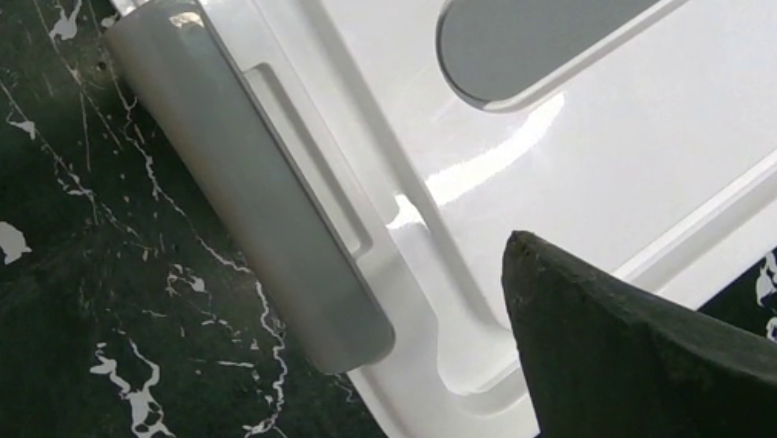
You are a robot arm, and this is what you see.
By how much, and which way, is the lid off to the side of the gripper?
7.8 centimeters right, roughly.
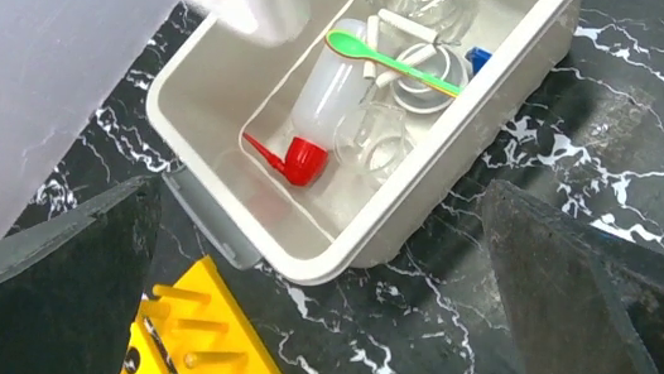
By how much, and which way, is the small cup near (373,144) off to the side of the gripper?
4.1 centimeters right, roughly.
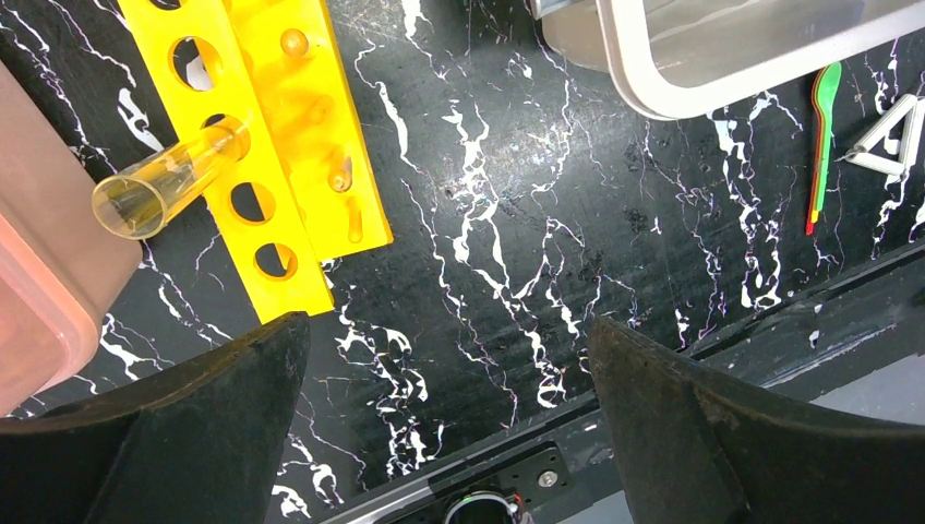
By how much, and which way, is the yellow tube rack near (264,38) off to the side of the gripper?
10.5 centimeters left, roughly.
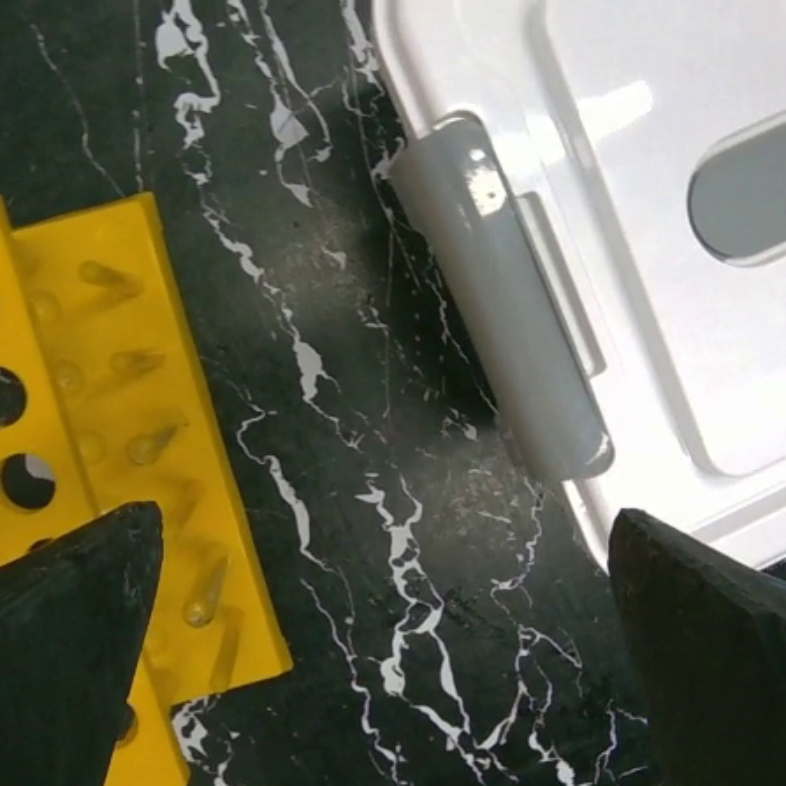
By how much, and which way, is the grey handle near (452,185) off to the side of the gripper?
1.8 centimeters right, roughly.
